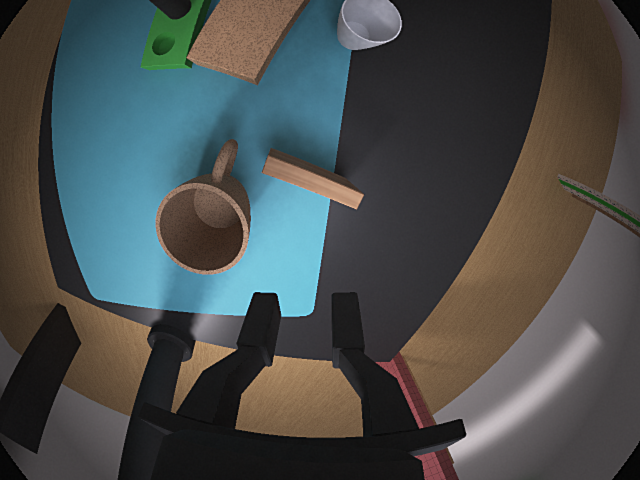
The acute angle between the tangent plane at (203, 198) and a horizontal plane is 0°.
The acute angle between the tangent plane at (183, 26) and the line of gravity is 90°.
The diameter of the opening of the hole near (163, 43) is 27 mm.
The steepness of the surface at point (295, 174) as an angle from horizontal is 0°.
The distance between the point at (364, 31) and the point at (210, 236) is 288 mm.
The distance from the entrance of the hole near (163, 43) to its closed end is 16 mm.
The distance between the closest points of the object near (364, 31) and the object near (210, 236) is 139 mm.
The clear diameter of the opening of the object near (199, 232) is 79 mm.
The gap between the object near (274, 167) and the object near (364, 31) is 127 mm.
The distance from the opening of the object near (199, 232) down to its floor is 77 mm.
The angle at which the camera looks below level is 60°.
